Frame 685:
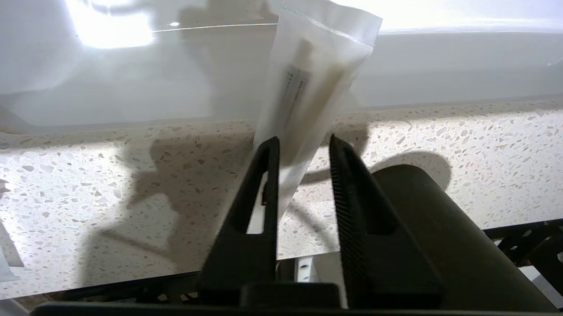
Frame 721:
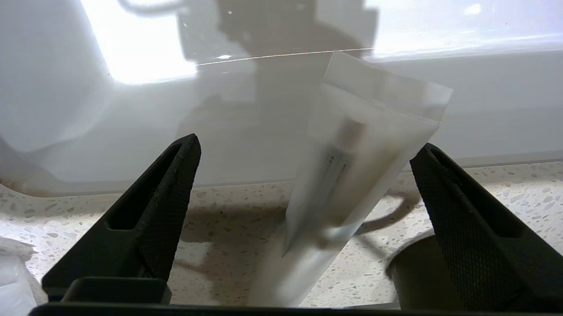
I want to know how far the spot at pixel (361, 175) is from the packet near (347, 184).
The vector from the spot at pixel (361, 175) to the packet near (347, 184) has a length of 0.6 cm.

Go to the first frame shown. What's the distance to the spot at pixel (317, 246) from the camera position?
The picture puts the spot at pixel (317, 246) at a depth of 23.2 cm.

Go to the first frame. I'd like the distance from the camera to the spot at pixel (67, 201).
The spot at pixel (67, 201) has a depth from the camera of 15.7 cm.

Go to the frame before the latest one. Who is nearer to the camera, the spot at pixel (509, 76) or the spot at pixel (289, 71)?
In the depth comparison of the spot at pixel (509, 76) and the spot at pixel (289, 71), the closer one is the spot at pixel (289, 71).

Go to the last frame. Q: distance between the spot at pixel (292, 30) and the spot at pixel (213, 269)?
The estimated distance from the spot at pixel (213, 269) to the spot at pixel (292, 30) is 16.3 cm.

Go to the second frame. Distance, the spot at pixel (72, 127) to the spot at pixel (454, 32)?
The distance separating the spot at pixel (72, 127) and the spot at pixel (454, 32) is roughly 26.1 cm.

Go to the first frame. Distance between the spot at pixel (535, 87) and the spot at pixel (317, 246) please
The spot at pixel (317, 246) lies at a distance from the spot at pixel (535, 87) of about 19.9 cm.

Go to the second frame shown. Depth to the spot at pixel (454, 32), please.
The distance from the camera to the spot at pixel (454, 32) is 20.5 cm.

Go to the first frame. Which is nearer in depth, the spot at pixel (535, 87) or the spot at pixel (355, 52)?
From the camera's viewpoint, the closer of the spot at pixel (535, 87) and the spot at pixel (355, 52) is the spot at pixel (355, 52).

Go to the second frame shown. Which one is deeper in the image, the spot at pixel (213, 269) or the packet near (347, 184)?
For the packet near (347, 184) versus the spot at pixel (213, 269), the deeper object is the spot at pixel (213, 269).

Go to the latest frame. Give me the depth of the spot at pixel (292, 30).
The spot at pixel (292, 30) sits 19.8 cm from the camera.

